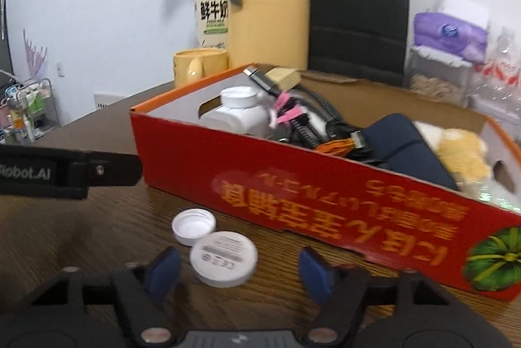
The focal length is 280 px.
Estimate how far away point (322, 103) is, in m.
0.260
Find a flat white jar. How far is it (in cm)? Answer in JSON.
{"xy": [223, 257], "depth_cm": 16.6}
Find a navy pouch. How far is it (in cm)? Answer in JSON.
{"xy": [408, 146], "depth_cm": 18.7}
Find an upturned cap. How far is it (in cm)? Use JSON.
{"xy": [193, 225], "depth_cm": 19.2}
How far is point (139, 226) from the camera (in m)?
0.202
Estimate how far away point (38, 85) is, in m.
1.288
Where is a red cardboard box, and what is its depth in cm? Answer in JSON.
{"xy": [316, 184], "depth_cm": 15.5}
